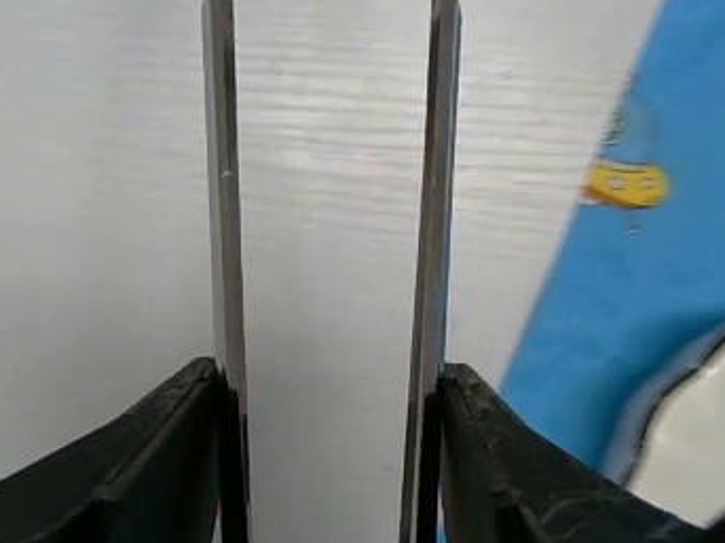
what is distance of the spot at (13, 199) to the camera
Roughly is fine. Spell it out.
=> twenty-six centimetres
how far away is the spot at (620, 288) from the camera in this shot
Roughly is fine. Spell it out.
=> twenty-seven centimetres
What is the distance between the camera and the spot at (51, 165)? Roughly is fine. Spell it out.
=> twenty-six centimetres
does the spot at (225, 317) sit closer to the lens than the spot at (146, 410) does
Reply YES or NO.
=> NO
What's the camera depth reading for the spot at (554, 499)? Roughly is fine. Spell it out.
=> eight centimetres
